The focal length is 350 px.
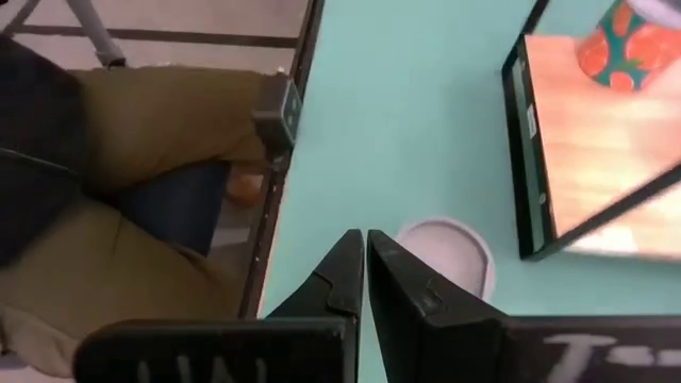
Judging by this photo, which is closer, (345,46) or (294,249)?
(294,249)

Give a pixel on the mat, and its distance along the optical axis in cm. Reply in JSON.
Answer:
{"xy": [447, 253], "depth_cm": 21.6}

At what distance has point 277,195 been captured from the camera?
0.293 metres

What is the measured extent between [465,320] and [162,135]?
596 millimetres

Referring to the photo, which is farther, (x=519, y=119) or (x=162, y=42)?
(x=162, y=42)

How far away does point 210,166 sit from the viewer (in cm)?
62.0

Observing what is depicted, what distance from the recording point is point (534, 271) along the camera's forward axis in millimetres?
261

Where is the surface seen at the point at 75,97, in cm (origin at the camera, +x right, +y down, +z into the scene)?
(-37.4, -13.4, 49.2)

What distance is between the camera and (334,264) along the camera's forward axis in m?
0.081

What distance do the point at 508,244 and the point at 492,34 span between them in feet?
0.755

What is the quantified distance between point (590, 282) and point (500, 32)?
10.28 inches

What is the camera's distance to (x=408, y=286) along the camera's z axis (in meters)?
0.070

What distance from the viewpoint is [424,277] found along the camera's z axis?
0.075 m

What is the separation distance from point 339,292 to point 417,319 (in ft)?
0.051

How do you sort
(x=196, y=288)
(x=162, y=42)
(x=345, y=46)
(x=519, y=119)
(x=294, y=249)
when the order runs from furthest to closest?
(x=162, y=42)
(x=196, y=288)
(x=345, y=46)
(x=519, y=119)
(x=294, y=249)

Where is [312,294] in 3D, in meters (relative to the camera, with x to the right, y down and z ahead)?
(-0.005, 0.020, 0.067)

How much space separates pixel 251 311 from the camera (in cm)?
25.4

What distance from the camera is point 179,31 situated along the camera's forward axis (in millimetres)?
1407
